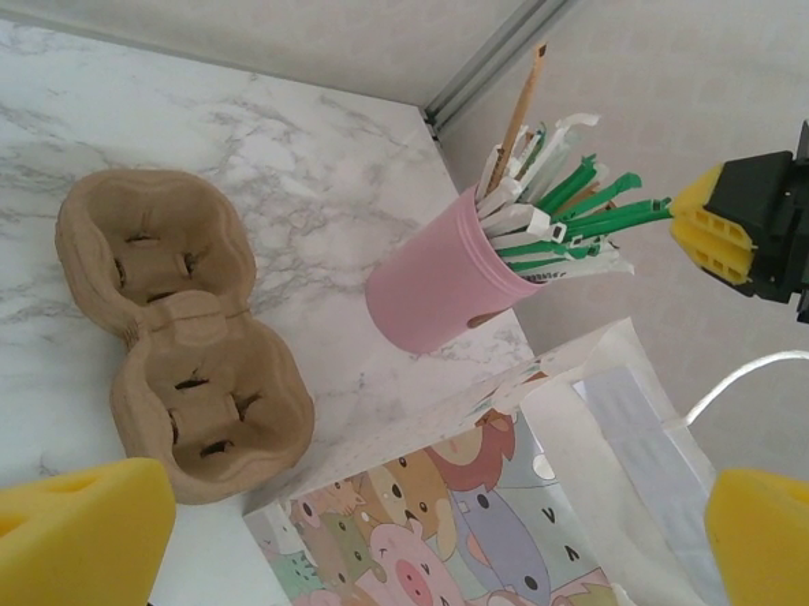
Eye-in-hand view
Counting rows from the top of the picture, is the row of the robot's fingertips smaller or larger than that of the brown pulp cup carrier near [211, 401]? larger
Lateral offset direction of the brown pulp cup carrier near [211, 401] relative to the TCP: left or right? left
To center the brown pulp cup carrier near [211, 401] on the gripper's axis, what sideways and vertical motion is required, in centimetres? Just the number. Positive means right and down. (-15.4, 14.6)
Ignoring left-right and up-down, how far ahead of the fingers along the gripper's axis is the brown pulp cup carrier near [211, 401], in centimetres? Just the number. 21.2
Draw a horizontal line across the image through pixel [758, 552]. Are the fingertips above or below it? above
